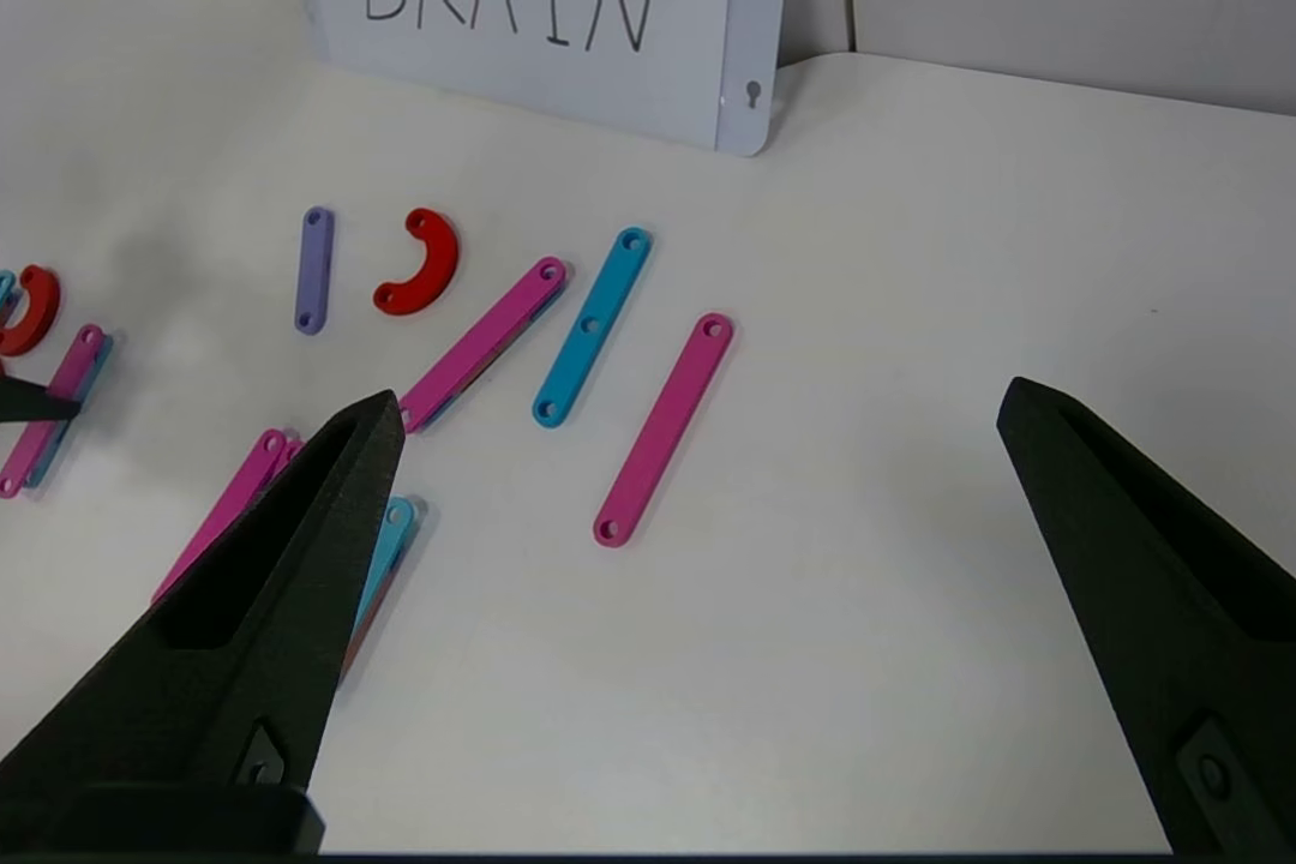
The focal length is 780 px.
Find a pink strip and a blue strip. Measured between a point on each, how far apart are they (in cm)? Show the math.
Pink strip: pixel (708, 343), depth ≈ 39.5 cm
Blue strip: pixel (633, 244), depth ≈ 43.1 cm
Gap in the image plane ≈ 7.1 cm
Depth gap = 43.1 − 39.5 = 3.6 cm
Distance = √(gap in the image plane² + depth gap²) = √(7.1² + 3.6²) = 8.0 cm
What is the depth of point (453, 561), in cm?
41.5
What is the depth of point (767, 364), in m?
0.389
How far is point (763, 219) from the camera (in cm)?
41.1
